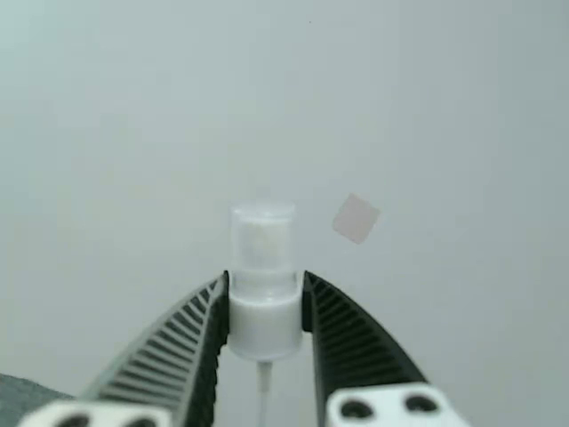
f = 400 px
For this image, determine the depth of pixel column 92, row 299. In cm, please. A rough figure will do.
51cm
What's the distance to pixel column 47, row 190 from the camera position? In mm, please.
479mm
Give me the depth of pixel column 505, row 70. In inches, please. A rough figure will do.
24in
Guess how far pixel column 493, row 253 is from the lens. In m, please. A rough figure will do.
0.64m
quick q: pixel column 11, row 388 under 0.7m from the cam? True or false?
true
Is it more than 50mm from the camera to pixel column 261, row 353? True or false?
true
